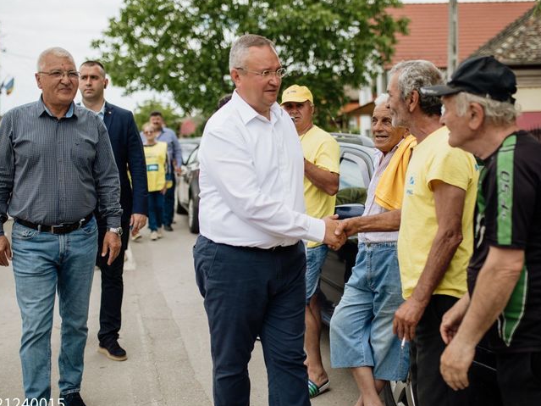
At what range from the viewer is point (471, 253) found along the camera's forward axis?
9.75 ft

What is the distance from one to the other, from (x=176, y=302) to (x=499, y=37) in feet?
60.2

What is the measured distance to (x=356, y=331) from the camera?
396 centimetres

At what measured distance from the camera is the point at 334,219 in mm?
3453

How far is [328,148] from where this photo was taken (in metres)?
4.77

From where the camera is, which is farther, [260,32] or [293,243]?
[260,32]

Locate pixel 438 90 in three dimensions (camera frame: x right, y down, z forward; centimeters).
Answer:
(62, -41, 246)

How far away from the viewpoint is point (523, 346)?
2.26 metres

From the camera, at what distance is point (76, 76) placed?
421 cm

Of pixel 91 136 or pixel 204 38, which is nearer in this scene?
pixel 91 136

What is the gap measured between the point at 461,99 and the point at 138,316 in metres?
5.29

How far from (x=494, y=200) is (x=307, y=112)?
296 cm

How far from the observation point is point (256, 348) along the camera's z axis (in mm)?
5880

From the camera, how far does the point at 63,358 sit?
4.43 meters

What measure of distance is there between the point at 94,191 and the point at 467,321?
2769mm

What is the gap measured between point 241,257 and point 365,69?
76.5 ft

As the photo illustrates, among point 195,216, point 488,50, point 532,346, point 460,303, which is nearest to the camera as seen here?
point 532,346

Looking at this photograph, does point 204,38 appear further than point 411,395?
Yes

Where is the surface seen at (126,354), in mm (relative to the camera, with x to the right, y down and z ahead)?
(-1206, 1271, 5716)

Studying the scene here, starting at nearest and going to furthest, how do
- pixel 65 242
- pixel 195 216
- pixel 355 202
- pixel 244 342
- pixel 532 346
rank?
1. pixel 532 346
2. pixel 244 342
3. pixel 65 242
4. pixel 355 202
5. pixel 195 216

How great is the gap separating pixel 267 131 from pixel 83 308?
1.90 metres

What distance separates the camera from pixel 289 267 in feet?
11.2

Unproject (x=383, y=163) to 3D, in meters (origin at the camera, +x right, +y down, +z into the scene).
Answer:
(0.68, -0.24, 4.08)
